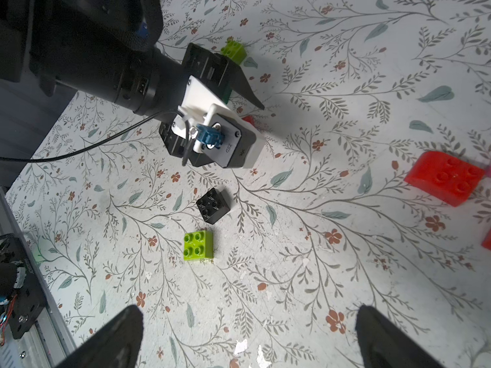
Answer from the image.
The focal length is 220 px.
> Turned a quarter turn clockwise, would the lime green brick located at x=199, y=240 sit above the red lego brick located at x=446, y=177 in the picture?
1. no
2. yes
2. yes
> Which should a helper touch first if told to work through the objects from right to left in this photo, the red lego brick located at x=446, y=177 or the lime green brick located at x=199, y=240?
1. the red lego brick
2. the lime green brick
1. the red lego brick
